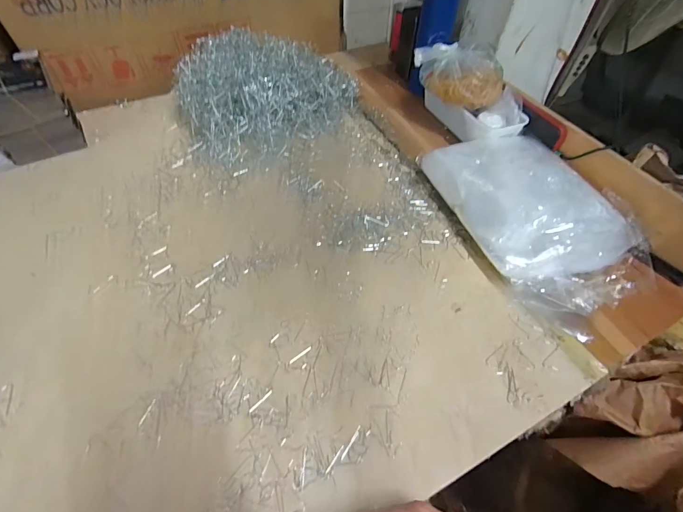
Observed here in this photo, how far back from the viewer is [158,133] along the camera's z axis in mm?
650

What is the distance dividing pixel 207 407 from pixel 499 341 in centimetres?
32.5

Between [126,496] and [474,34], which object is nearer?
[126,496]

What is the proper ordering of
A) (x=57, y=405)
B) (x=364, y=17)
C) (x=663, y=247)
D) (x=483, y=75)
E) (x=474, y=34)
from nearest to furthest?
(x=57, y=405)
(x=663, y=247)
(x=483, y=75)
(x=474, y=34)
(x=364, y=17)

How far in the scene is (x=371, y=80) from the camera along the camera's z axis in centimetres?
76.2

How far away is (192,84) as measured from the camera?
0.597m

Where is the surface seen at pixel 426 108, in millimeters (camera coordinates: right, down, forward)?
(168, -289, 710)

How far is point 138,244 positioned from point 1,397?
20.6cm

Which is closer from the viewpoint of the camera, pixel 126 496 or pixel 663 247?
pixel 126 496

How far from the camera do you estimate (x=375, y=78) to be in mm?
769

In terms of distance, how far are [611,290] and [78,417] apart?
61.5 centimetres

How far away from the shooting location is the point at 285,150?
626mm

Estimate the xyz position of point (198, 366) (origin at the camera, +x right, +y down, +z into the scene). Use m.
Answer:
(-0.151, 0.117, 0.405)

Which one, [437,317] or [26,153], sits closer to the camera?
[437,317]

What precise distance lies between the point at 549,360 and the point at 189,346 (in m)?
0.403

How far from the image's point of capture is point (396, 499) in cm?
33.3

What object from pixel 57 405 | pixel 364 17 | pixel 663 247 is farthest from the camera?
pixel 364 17

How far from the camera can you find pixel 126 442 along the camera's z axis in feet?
1.181

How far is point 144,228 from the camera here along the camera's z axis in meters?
0.521

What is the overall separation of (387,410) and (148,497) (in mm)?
224

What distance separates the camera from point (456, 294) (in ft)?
1.515

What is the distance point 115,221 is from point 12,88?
215 mm

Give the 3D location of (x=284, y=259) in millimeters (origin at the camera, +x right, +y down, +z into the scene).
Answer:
(-75, 4, 494)
